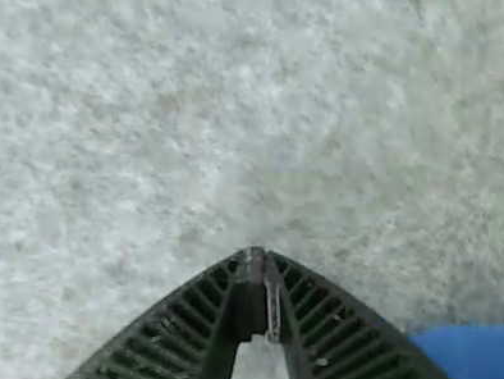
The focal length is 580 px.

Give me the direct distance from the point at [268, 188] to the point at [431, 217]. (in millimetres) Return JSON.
{"result_mm": 38}
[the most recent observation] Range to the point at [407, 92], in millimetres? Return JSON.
{"result_mm": 127}
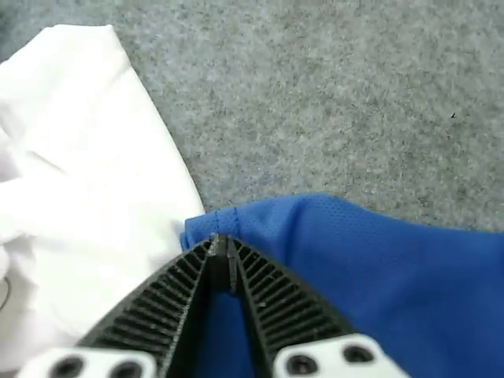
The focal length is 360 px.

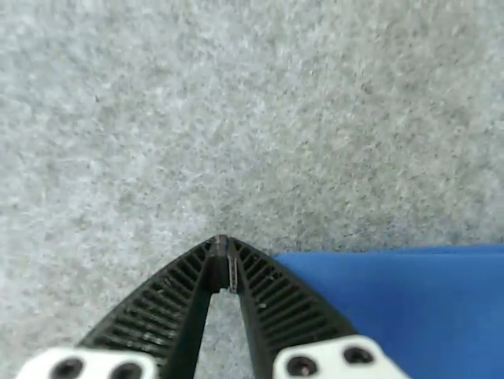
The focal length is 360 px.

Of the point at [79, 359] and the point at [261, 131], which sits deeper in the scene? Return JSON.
{"result": "point at [261, 131]"}
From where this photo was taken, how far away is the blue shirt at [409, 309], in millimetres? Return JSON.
{"result_mm": 122}
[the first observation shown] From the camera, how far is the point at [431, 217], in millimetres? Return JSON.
{"result_mm": 130}
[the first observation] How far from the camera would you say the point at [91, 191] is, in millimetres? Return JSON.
{"result_mm": 128}
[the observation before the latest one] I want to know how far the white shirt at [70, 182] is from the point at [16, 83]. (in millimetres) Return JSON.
{"result_mm": 50}
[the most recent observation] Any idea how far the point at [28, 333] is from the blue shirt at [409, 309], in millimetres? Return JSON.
{"result_mm": 132}
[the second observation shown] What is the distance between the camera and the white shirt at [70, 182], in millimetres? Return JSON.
{"result_mm": 140}
